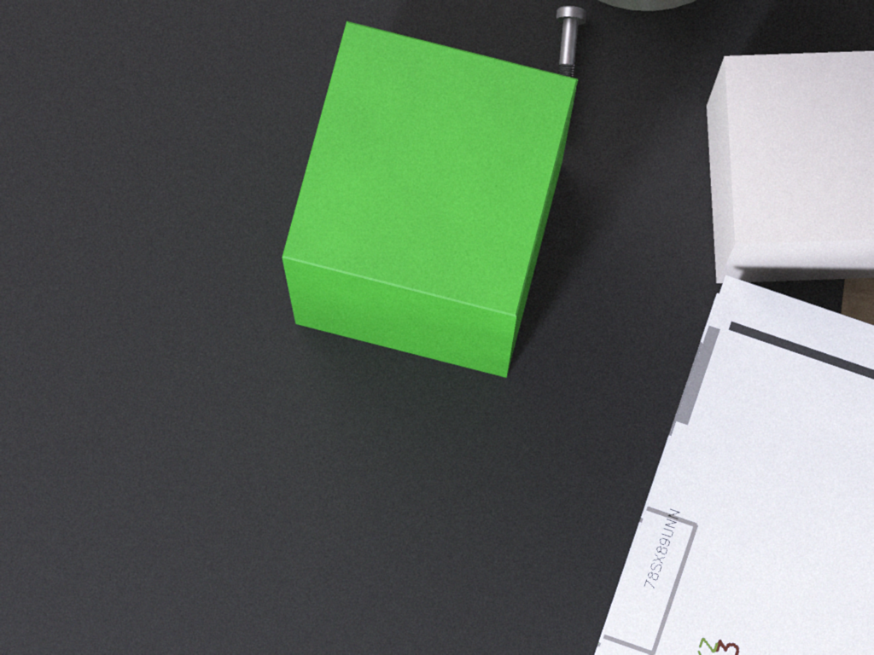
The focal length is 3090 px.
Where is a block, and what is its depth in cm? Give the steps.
Pixel: (427, 198)
Edge pixels: (306, 168), (544, 228)
Size in pixels = √((544 - 306)² + (228 - 168)²) = 245 px
Real size ≈ 5.6 cm
Depth = focal length × real size / size in pixels = 3090 × 5.6 / 245 = 70.6 cm
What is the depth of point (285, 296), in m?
0.79
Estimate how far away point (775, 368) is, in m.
0.76
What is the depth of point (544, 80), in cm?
71.3
